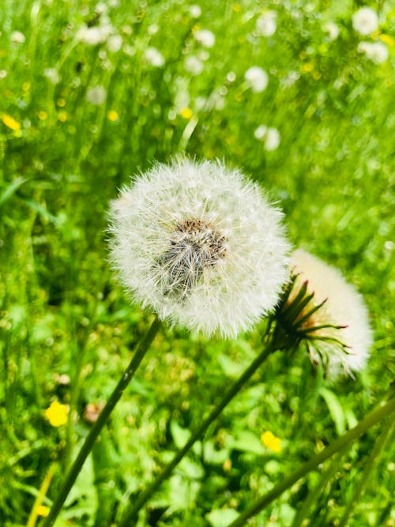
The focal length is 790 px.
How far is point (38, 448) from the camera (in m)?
0.239
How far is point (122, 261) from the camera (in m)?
0.188
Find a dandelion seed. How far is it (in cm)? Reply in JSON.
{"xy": [200, 246], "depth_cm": 18.5}
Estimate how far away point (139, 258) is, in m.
0.186
